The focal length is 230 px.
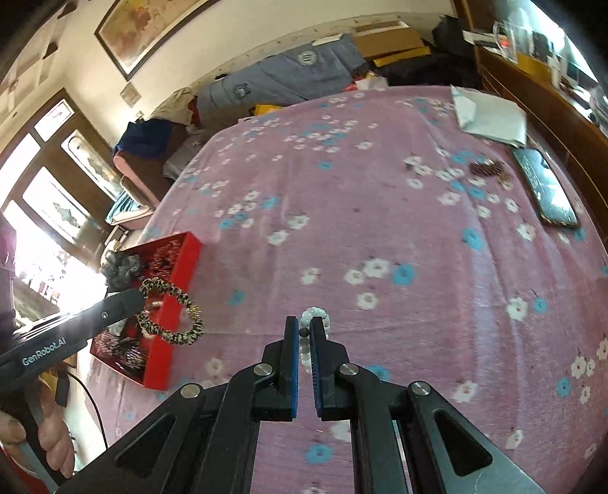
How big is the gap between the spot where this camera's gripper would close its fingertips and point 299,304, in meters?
0.105

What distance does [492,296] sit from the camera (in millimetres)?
159

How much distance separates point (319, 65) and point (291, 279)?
1492mm

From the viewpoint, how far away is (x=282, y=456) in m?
0.154

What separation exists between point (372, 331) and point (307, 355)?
9.4 centimetres

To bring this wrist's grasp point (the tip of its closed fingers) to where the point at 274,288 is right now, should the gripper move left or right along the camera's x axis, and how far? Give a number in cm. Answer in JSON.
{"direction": "left", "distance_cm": 2.9}

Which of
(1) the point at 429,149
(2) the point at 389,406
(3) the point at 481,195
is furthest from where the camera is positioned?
(1) the point at 429,149

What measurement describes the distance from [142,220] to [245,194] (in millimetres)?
2349

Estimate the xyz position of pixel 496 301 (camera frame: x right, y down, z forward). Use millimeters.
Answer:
(178, 36, 155)

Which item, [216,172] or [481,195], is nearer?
[481,195]

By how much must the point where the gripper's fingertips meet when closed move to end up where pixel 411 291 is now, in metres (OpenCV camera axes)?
(0.101, -0.010, 0.067)

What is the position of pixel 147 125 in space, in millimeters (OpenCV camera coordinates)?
(-1174, -1048, 1282)

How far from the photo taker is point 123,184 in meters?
1.449

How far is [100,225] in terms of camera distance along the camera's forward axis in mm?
2479

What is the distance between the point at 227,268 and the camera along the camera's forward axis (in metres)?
0.300

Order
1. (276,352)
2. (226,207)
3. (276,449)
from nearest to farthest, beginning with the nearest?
(276,352)
(276,449)
(226,207)

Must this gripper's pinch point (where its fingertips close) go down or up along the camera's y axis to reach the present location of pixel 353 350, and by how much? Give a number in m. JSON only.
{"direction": "down", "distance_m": 0.040}

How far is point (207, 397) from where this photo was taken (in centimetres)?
6.6

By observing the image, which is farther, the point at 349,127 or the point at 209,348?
the point at 349,127

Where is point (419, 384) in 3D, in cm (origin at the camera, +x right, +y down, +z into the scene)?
(4.2, 4.3, 6.6)

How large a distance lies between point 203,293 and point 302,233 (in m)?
0.153

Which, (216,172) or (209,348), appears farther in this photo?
(216,172)

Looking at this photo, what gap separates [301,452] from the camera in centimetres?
15.3

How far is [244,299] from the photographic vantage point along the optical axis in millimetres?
262

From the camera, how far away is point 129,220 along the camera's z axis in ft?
7.096

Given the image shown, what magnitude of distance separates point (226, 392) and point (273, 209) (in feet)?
0.947

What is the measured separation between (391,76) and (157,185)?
1.785 meters
